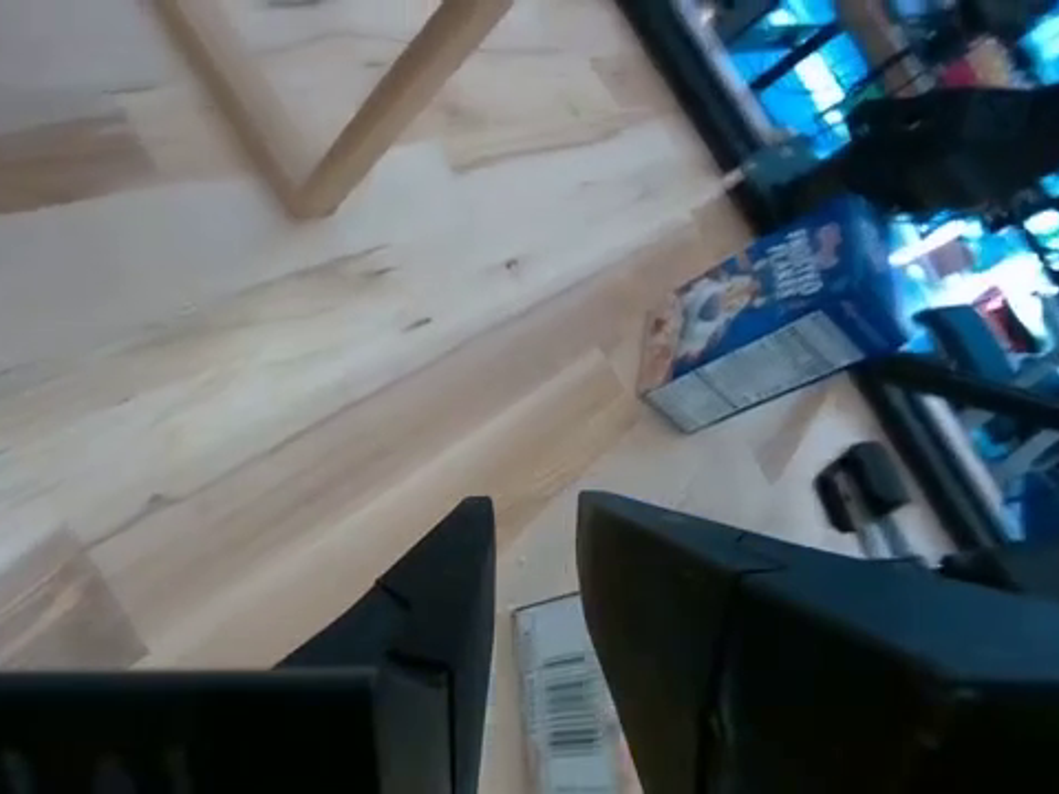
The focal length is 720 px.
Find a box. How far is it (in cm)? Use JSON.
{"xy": [786, 316], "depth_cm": 33.0}
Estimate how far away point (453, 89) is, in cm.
39.7
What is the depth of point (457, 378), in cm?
30.5
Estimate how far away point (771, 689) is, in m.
0.050
